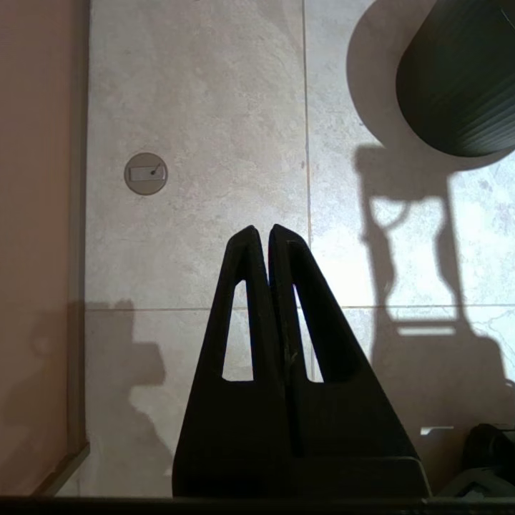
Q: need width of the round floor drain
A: About 58 millimeters
